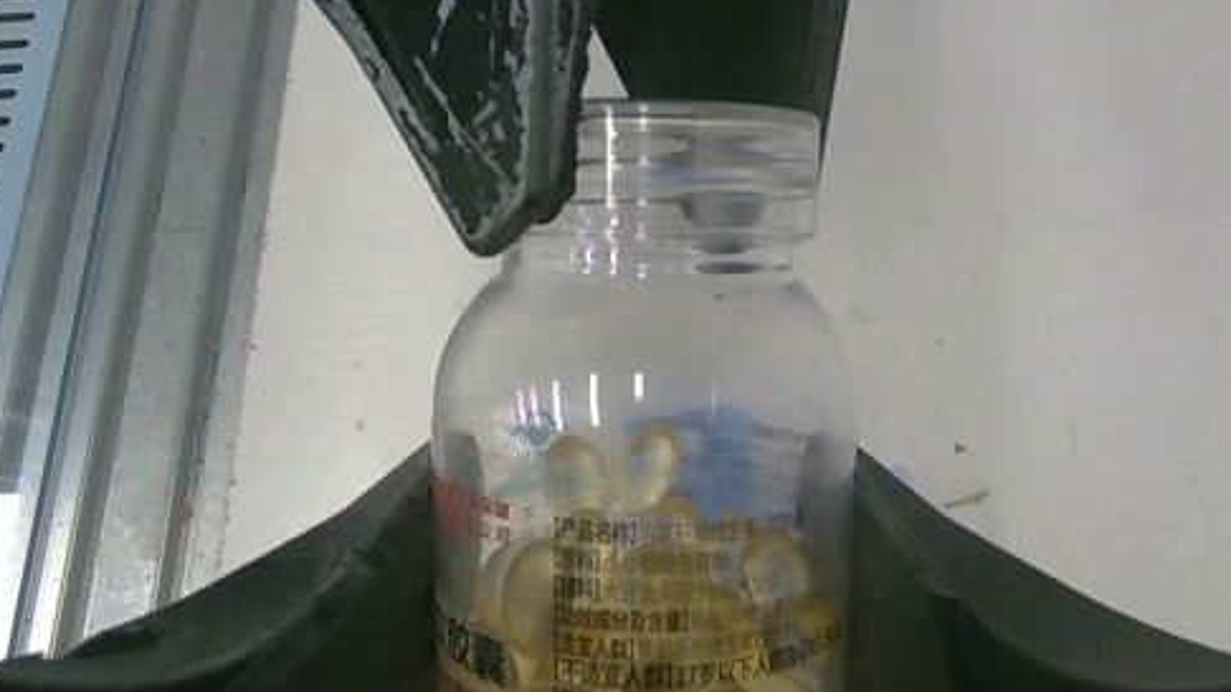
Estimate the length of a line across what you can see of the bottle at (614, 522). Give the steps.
Physical span ≈ 4.7 cm
Edge pixels: (436, 522), (849, 522)
Apparent span = 849 - 436 = 413 px
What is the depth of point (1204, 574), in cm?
29.7
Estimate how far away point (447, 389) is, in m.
0.12
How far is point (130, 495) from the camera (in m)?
0.31
